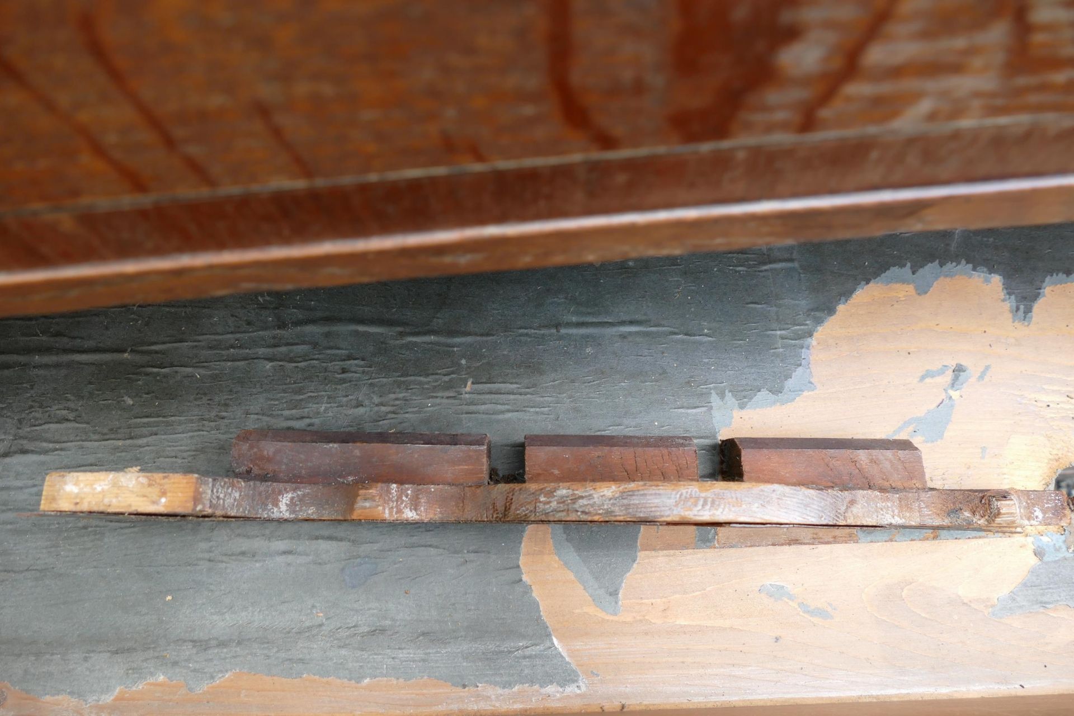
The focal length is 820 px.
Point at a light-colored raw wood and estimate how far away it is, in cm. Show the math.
Position in the image: (553, 503)
Edge pixels: (50, 495), (1064, 510)
Size in the image = sqrt((1064 - 50)**2 + (510 - 495)**2) = 1014 px
Actual size ~ 36.9 cm
Distance = focal length * actual size / size in the image = 820 * 36.9 / 1014 = 29.8 cm
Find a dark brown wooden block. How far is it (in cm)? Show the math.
Position in the image: (360, 456)
Edge pixels: (231, 454), (486, 458)
Size in the image = sqrt((486 - 231)**2 + (458 - 454)**2) = 255 px
Actual size ~ 10.6 cm
Distance = focal length * actual size / size in the image = 820 * 10.6 / 255 = 34.1 cm
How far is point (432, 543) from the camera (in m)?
0.382
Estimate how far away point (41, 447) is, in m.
0.382
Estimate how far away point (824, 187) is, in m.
0.211
